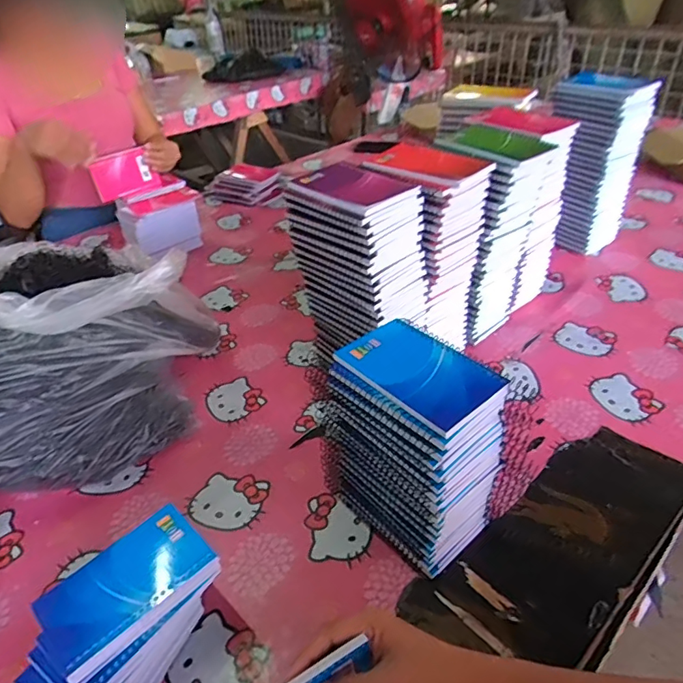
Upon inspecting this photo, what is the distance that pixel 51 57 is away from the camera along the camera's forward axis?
1.077 metres

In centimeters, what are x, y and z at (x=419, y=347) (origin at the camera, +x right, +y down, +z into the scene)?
(7.1, 0.6, 46.9)

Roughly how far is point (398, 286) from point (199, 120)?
208.9 cm

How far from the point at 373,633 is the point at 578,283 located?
2.430 feet

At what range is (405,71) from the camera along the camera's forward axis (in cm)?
229.5

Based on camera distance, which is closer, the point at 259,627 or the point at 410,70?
the point at 259,627

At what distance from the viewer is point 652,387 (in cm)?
70.9

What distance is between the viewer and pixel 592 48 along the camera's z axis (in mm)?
1836

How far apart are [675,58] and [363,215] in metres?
1.732

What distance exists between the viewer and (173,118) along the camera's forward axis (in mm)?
2283

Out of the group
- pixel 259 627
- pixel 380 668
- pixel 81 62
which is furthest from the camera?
pixel 81 62

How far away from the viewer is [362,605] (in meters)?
0.491

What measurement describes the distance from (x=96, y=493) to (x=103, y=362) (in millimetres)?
158

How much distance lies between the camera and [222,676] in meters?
0.450

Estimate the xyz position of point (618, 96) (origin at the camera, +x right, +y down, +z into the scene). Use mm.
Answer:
(460, -407, 850)

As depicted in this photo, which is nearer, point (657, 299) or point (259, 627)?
point (259, 627)

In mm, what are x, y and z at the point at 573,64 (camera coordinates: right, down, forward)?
(881, -1049, 1944)

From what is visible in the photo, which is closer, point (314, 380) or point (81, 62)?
point (314, 380)

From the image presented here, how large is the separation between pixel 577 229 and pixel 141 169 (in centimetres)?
92.5

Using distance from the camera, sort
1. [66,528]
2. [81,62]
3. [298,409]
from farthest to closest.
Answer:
1. [81,62]
2. [298,409]
3. [66,528]

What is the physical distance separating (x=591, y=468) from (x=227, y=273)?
0.735 meters

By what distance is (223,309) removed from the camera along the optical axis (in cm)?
92.1

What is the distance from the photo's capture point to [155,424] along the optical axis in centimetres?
64.6
